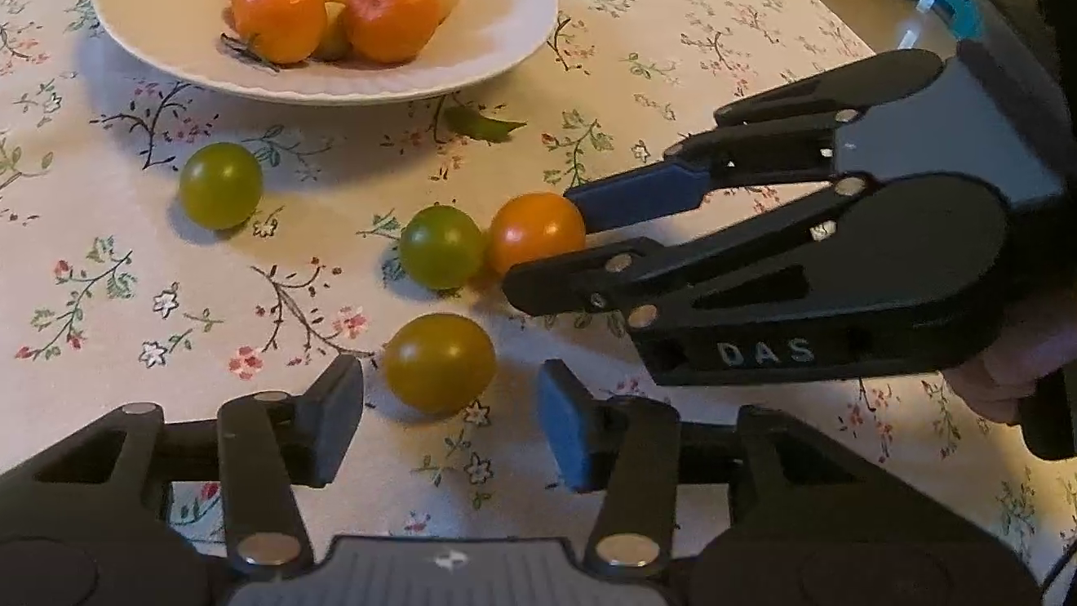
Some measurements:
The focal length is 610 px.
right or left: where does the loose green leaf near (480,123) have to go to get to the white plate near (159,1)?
left

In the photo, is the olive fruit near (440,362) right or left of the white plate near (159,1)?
right

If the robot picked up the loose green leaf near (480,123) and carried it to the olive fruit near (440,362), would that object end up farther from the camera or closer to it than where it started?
closer

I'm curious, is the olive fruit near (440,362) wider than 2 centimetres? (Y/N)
Y

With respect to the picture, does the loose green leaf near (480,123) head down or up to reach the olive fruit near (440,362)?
down

